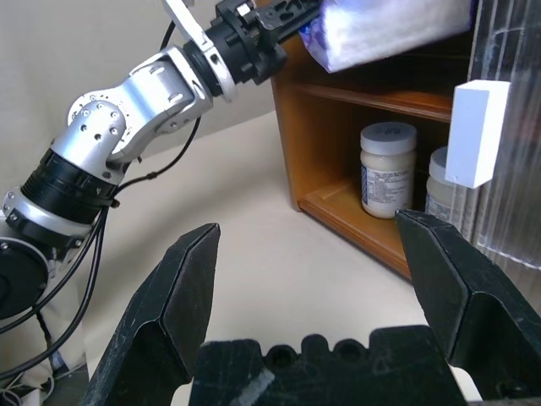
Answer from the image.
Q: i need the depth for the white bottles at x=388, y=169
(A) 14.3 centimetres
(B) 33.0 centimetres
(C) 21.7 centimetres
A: B
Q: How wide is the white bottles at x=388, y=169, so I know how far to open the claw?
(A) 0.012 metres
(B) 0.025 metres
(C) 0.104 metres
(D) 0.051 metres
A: D
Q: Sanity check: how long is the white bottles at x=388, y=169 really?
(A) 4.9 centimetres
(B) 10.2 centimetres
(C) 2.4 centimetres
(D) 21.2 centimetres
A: B
